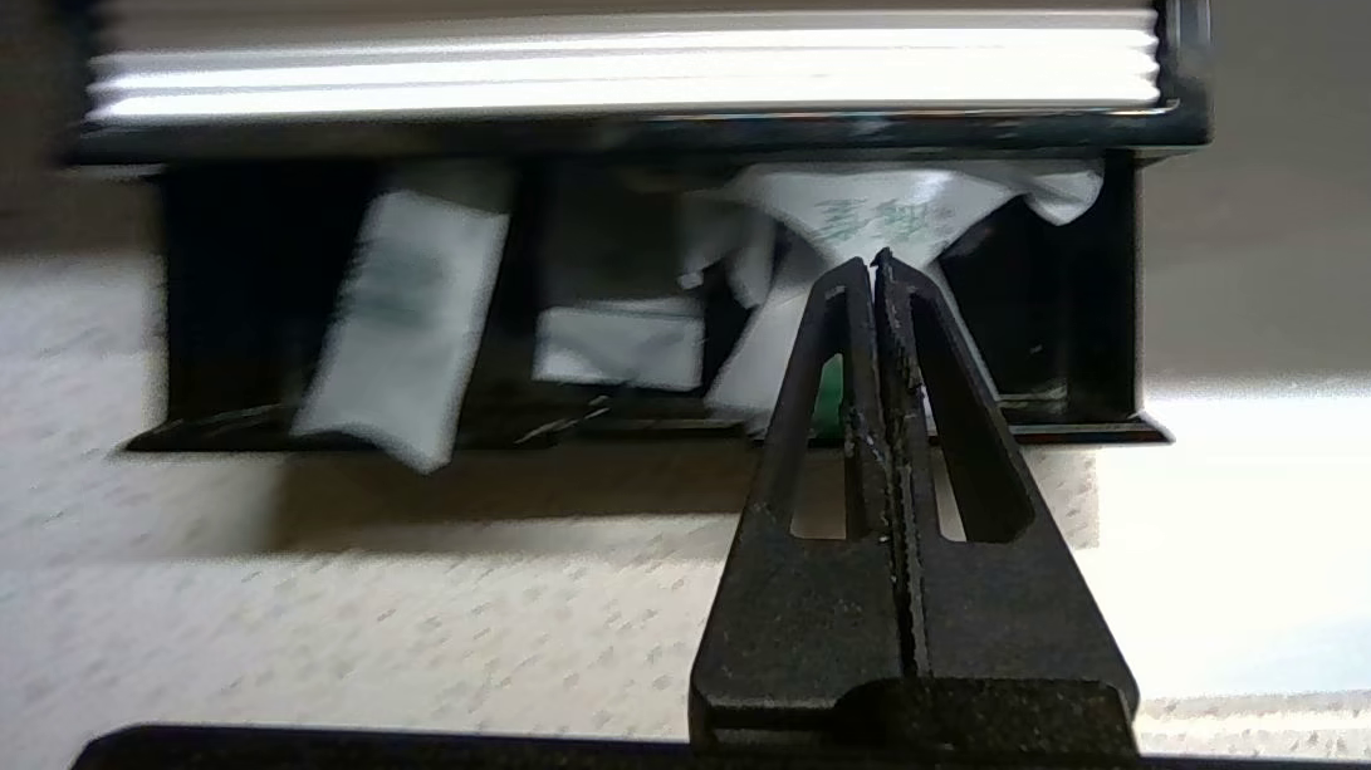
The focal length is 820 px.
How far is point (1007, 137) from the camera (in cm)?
15.4
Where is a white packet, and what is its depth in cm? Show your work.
Pixel: (421, 275)
Edges: (344, 283), (483, 324)
Apparent span = √((483 − 344)² + (324 − 283)²) = 145 px
True span ≈ 2.8 cm
Distance from the camera = focal length × true span / apparent span = 820 × 2.8 / 145 = 15.8 cm
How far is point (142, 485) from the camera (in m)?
0.222
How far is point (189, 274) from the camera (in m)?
0.173
